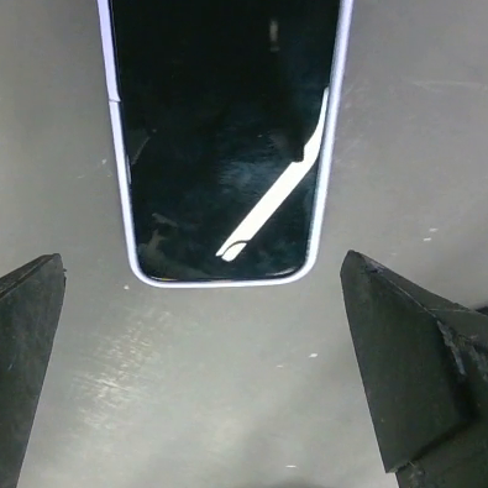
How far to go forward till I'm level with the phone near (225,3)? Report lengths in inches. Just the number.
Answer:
2.1
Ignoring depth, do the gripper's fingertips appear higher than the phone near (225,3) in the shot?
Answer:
Nope.
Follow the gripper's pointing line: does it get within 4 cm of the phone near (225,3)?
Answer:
Nope.
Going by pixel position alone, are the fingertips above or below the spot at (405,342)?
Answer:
Above.
